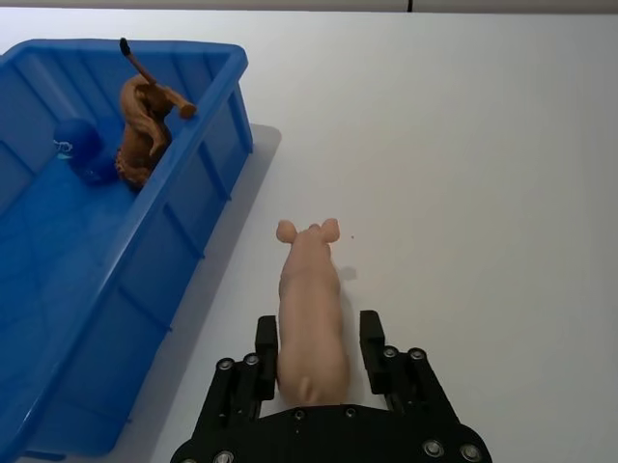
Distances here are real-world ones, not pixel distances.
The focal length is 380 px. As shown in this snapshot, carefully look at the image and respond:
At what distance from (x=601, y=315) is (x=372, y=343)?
0.13 metres

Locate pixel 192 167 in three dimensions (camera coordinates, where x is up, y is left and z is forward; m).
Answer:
(0.035, 0.062, 0.205)

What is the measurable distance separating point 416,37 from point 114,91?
27.1cm

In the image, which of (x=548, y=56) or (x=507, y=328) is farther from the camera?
(x=548, y=56)

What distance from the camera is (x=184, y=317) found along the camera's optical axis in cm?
21.2

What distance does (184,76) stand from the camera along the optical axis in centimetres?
26.0

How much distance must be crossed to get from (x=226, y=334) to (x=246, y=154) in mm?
137

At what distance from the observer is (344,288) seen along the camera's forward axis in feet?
0.70

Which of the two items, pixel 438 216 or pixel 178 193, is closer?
pixel 178 193

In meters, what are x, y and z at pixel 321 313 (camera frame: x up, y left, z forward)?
(-0.034, -0.006, 0.161)

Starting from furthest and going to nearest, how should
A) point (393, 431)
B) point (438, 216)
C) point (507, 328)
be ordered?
point (438, 216), point (507, 328), point (393, 431)

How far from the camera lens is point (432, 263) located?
0.22 meters

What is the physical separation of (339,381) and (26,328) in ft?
0.59

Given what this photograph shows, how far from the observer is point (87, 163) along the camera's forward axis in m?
0.26

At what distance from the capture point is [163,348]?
20.3 centimetres

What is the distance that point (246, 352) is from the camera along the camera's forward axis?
197mm

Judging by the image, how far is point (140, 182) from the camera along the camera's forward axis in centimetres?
23.7

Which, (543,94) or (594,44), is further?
(594,44)

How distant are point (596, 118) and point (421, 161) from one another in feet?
0.44

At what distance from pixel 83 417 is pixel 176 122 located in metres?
0.16

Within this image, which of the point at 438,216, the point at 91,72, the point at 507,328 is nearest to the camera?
the point at 507,328

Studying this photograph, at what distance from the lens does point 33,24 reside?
0.45 meters

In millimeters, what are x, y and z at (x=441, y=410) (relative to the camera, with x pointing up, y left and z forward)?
(-57, -43, 119)
